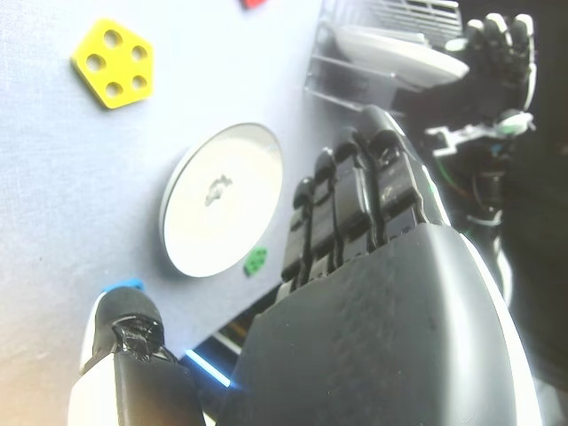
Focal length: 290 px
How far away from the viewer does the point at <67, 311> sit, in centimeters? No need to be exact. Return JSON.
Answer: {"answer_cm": 24}
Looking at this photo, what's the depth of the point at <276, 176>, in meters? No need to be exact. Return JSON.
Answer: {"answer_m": 0.38}
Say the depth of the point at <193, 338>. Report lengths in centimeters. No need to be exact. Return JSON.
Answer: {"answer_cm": 43}
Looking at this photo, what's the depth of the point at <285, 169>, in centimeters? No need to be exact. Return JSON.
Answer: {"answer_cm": 45}
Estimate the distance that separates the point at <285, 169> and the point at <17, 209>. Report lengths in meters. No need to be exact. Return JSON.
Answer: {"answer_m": 0.32}
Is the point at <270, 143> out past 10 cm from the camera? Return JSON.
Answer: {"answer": true}
